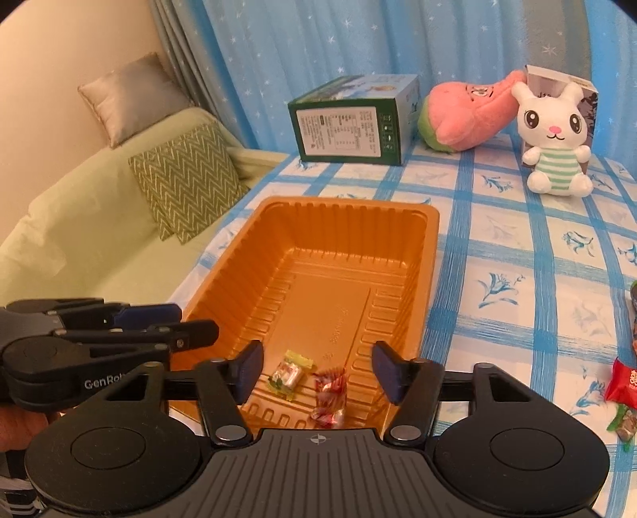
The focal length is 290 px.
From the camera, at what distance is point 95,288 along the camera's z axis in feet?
3.36

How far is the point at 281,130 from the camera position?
1.17 metres

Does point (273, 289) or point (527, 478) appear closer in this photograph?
point (527, 478)

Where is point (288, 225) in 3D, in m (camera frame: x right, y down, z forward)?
(-0.036, -0.064, 0.377)

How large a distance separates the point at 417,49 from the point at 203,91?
3.379 ft

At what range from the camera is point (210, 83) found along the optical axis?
1101mm

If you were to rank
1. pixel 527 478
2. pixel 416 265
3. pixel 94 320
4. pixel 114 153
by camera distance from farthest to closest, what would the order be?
pixel 114 153 > pixel 416 265 > pixel 94 320 > pixel 527 478

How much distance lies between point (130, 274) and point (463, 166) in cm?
118.8

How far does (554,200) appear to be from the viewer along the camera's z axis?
349 mm

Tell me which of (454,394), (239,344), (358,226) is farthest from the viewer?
(358,226)

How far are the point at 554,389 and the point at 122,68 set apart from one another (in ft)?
5.62

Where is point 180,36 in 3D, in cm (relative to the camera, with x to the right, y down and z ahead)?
(-63.2, -110.4, 93.0)

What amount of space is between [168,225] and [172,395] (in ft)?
3.98

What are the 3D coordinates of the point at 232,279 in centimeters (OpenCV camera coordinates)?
(-9.2, 0.4, 31.4)

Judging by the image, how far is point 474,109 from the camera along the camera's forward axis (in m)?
0.41

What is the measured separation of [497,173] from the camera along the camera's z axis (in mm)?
423

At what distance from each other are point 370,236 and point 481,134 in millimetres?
329

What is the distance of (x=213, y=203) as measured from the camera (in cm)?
112.8

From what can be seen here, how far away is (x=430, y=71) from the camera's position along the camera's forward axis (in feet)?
2.01

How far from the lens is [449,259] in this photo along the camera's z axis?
12.88 inches

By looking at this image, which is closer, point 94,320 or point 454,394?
point 454,394

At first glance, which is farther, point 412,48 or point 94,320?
point 412,48

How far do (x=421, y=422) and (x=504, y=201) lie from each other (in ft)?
1.41
